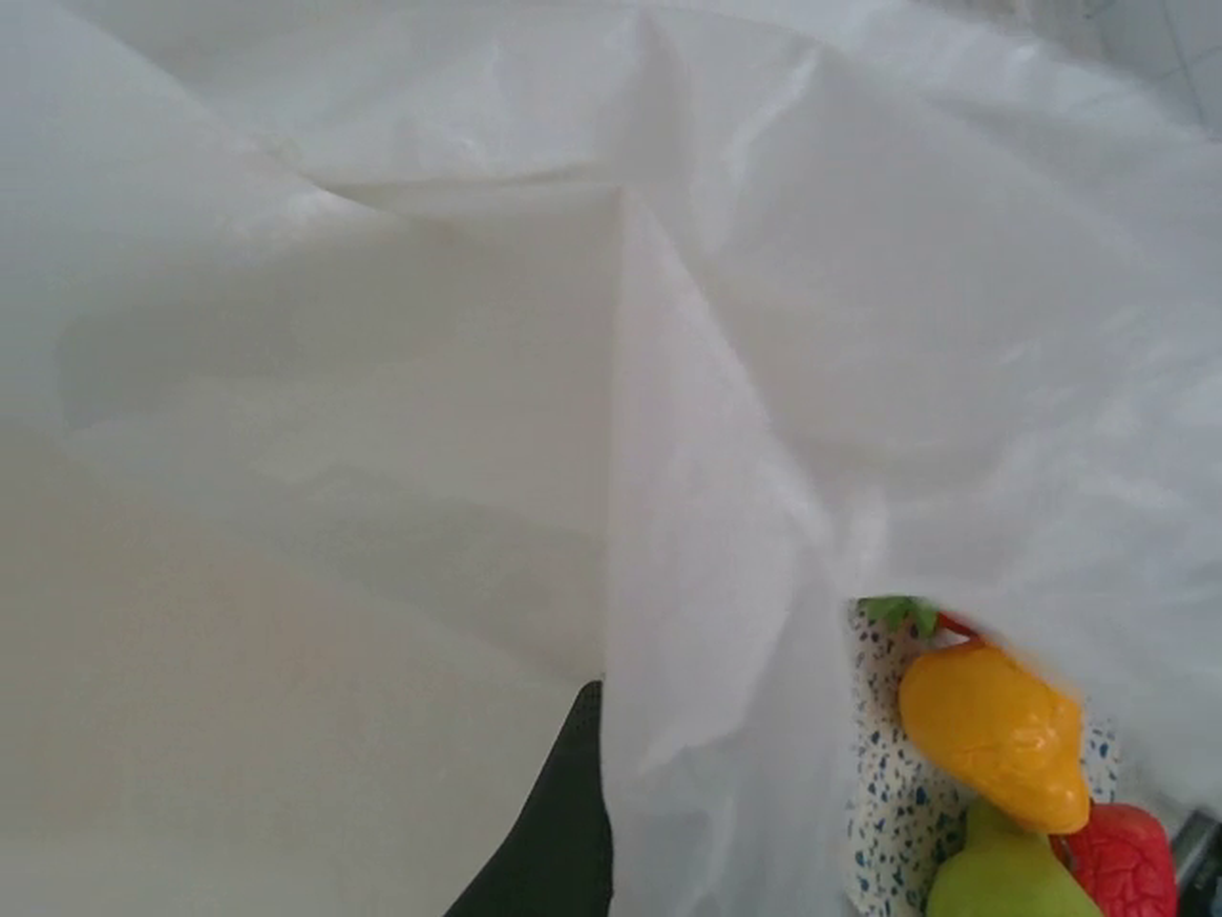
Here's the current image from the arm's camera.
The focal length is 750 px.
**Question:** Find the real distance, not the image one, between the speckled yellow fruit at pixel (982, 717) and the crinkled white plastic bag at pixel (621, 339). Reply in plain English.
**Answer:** The distance from the speckled yellow fruit at pixel (982, 717) to the crinkled white plastic bag at pixel (621, 339) is 19.7 cm.

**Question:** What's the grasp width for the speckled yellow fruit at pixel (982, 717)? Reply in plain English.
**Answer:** The speckled yellow fruit at pixel (982, 717) is approximately 5.0 cm in width.

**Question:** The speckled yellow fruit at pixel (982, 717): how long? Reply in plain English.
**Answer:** In the real world, the longest dimension of the speckled yellow fruit at pixel (982, 717) is about 8.2 cm.

